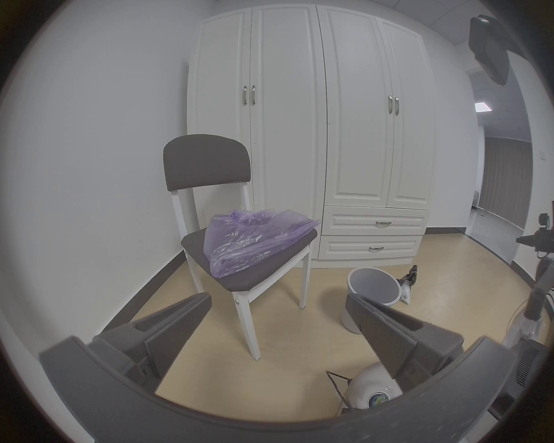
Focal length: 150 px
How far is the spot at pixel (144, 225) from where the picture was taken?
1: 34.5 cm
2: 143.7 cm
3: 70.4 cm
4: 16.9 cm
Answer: 3: 70.4 cm
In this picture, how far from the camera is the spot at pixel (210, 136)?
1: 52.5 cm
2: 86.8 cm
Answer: 1: 52.5 cm
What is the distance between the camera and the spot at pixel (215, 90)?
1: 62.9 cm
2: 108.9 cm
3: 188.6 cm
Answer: 1: 62.9 cm
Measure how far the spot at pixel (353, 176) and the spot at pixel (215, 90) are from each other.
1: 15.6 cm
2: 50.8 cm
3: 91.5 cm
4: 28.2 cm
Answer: 3: 91.5 cm
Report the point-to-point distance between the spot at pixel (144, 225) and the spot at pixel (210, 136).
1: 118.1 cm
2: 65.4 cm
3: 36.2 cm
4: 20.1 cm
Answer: 2: 65.4 cm
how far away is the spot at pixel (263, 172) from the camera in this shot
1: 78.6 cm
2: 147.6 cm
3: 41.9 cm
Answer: 1: 78.6 cm
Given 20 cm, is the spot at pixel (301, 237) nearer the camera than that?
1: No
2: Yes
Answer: 1: No
